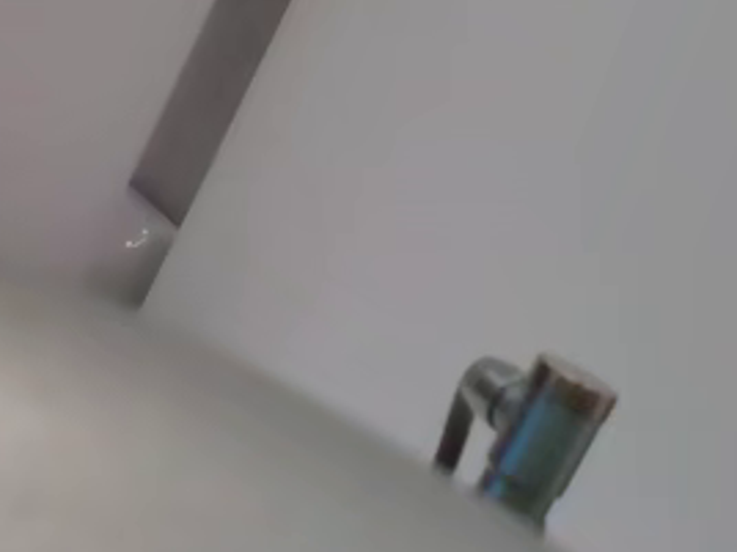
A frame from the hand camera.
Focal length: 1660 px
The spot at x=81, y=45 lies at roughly 848 mm from the camera.
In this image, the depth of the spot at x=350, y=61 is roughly 820 mm.
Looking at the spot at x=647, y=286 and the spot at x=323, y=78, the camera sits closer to the spot at x=647, y=286.
